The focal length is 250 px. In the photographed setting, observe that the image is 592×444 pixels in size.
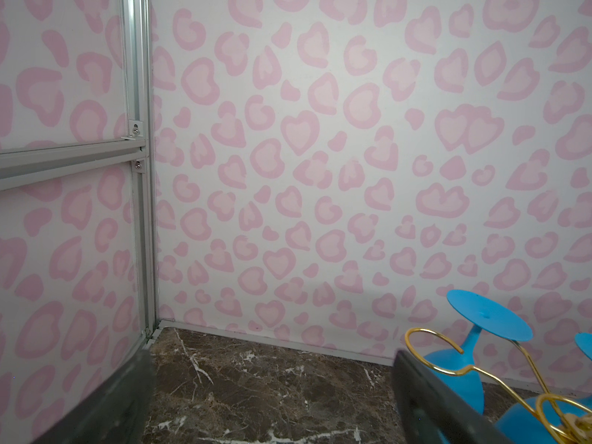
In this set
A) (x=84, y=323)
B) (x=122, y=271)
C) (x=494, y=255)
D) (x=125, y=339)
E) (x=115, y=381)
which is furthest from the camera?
(x=494, y=255)

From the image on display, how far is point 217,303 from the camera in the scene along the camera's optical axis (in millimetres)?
593

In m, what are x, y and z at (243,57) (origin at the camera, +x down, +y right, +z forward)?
(-0.274, -0.096, 0.434)

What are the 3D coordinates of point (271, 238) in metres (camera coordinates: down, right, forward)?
(0.035, -0.058, 0.543)

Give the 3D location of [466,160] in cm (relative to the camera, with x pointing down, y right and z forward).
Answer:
(-10.9, 32.0, 50.9)

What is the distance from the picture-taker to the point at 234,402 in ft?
1.478

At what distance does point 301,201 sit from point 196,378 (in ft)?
1.284

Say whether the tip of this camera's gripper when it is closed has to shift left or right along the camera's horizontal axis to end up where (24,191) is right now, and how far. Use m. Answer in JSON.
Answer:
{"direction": "left", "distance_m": 0.314}

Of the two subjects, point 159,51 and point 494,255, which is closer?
point 159,51

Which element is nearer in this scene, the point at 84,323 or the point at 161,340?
the point at 84,323

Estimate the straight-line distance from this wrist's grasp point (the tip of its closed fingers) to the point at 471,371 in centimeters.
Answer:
33.2

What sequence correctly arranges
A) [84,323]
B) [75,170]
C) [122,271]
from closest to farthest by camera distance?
[75,170] → [84,323] → [122,271]

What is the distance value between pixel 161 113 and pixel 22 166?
26.6cm

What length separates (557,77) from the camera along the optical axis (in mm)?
472

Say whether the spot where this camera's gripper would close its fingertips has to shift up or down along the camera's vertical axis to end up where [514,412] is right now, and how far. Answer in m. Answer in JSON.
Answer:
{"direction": "down", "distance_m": 0.164}

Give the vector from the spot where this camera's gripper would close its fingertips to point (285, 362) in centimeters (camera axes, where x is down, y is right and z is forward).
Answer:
(24.0, -1.6, 45.7)

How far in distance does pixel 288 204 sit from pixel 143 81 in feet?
1.102

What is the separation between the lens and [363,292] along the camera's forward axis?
592mm

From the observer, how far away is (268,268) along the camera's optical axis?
0.566 meters

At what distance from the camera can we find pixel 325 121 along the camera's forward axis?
0.476 metres

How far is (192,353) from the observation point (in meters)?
0.519

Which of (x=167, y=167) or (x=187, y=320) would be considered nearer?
(x=167, y=167)

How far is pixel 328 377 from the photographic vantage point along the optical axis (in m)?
0.540

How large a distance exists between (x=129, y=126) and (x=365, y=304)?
0.601m

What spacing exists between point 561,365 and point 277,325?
0.682 meters

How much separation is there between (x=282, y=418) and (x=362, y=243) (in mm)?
348

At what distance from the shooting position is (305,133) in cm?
48.0
